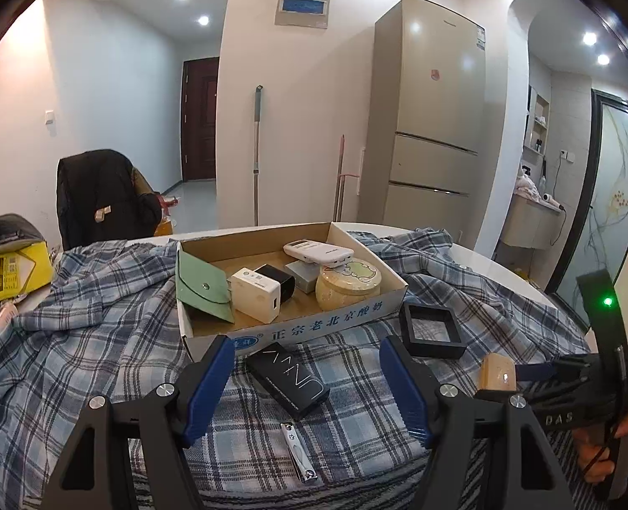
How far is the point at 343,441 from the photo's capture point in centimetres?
15.3

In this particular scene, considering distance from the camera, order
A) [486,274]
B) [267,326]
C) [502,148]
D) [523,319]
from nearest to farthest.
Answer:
[267,326] → [523,319] → [486,274] → [502,148]

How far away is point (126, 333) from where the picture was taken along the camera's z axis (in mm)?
214

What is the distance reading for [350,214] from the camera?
1740mm

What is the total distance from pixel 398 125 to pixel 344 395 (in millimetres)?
1178

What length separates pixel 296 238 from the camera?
15.59 inches

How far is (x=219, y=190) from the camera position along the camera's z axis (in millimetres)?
1541

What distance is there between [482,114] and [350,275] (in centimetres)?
139.5

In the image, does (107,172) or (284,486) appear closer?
(284,486)

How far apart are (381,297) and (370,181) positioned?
132.0 centimetres

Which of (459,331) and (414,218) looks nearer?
(459,331)

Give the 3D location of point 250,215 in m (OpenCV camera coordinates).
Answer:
(-0.416, -0.262, 1.638)

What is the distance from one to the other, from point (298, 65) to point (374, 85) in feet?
1.546

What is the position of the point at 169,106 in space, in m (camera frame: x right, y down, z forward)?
(-2.089, -2.235, 2.866)

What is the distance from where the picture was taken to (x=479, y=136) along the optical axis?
107.5 centimetres

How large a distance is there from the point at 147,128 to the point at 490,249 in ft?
12.296

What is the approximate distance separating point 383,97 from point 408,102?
23.4cm

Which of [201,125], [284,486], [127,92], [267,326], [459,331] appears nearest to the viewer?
[284,486]

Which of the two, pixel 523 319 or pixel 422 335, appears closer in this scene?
pixel 422 335

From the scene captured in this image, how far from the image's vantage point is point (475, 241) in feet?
4.845

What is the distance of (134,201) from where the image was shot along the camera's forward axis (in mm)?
1100

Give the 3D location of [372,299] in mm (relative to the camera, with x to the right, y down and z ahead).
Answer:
(60, 44, 255)

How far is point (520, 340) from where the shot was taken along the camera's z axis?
0.229m
